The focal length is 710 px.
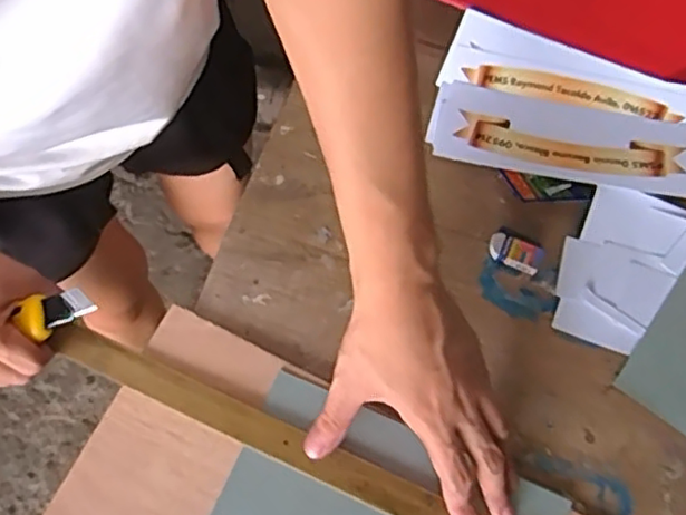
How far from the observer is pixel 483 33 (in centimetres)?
56.3

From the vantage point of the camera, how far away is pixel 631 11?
1.840 ft

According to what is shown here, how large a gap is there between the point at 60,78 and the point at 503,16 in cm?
34.7

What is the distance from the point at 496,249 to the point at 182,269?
0.907 m

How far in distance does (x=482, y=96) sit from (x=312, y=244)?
18.2cm

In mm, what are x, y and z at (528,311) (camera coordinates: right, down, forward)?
(136, 40, 522)

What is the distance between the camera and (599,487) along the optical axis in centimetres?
47.9

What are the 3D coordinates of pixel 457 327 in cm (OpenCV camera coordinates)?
(7.5, 4.5, 46.2)

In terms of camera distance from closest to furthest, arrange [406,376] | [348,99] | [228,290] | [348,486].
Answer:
[348,99] → [406,376] → [348,486] → [228,290]

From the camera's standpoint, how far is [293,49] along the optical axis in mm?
382

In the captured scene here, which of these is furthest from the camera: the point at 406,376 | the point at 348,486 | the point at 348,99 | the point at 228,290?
the point at 228,290

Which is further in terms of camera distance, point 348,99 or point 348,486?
point 348,486

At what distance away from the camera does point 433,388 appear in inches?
16.88

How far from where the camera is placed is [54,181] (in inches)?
20.23

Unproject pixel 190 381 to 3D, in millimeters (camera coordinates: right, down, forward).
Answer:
(-108, 88, 501)

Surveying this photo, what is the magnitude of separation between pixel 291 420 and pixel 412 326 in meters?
0.123

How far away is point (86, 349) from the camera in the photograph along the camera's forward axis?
1.657 feet

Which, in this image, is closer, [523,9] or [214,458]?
[214,458]

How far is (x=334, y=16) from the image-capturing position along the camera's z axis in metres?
0.354

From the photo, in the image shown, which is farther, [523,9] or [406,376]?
[523,9]

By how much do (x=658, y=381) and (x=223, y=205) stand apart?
49.3cm

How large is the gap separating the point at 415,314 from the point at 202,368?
0.171 meters

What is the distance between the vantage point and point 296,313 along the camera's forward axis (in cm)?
52.4
